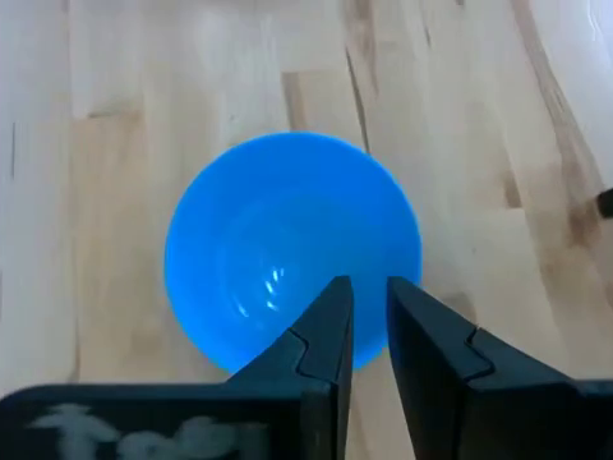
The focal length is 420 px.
Input: I'd like the distance from the camera to the blue bowl at pixel x=298, y=249.
a) 14 centimetres
b) 24 centimetres
Output: b) 24 centimetres
Input: I'd like the distance from the camera to the spot at pixel x=423, y=330.
a) 7 centimetres
b) 13 centimetres
Output: a) 7 centimetres
Input: I'd like the distance from the camera to the spot at pixel x=130, y=119.
a) 26 centimetres
b) 12 centimetres
Output: a) 26 centimetres
Input: I'd like the distance from the camera to the spot at pixel x=437, y=184.
a) 25 centimetres
b) 50 centimetres
Output: a) 25 centimetres
